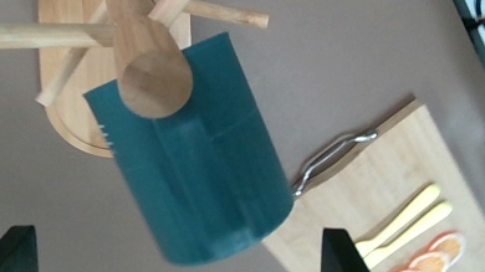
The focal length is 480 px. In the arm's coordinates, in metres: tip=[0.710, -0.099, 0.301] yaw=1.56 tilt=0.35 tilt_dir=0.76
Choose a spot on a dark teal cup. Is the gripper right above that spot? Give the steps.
Dark teal cup: at (200, 168)
Going straight down, the gripper lands at: (158, 186)
Error right in the picture ≈ 0.017 m
Error up in the picture ≈ 0.009 m
Picture right, in the arm's axes = (cos(yaw), sin(yaw)) = (cos(1.56), sin(1.56)) = (0.011, 1.000)
Picture up, in the arm's axes = (-sin(yaw), cos(yaw)) = (-1.000, 0.011)
Move = error right * picture right + error up * picture up = 0.017 * (0.011, 1.000) + 0.009 * (-1.000, 0.011) = (-0.009, 0.017) m
New position = tip + move = (0.710, -0.099) + (-0.009, 0.017) = (0.701, -0.082) m
Distance to move = sqrt((-0.009)^2 + 0.017^2) = 0.019 m
Lined up (within 0.02 m)? 0.019 < 0.02, so yes
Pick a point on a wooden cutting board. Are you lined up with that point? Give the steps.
Wooden cutting board: at (361, 191)
Going straight down, the gripper lands at: (158, 186)
Error right in the picture ≈ 0.263 m
Error up in the picture ≈ -0.203 m
Picture right, in the arm's axes = (cos(yaw), sin(yaw)) = (cos(1.56), sin(1.56)) = (0.011, 1.000)
Picture up, in the arm's axes = (-sin(yaw), cos(yaw)) = (-1.000, 0.011)
Move = error right * picture right + error up * picture up = 0.263 * (0.011, 1.000) + (-0.203) * (-1.000, 0.011) = (0.206, 0.261) m
New position = tip + move = (0.710, -0.099) + (0.206, 0.261) = (0.916, 0.162) m
Distance to move = sqrt(0.206^2 + 0.261^2) = 0.333 m
Lined up (within 0.02 m)? 0.333 >= 0.02, so no
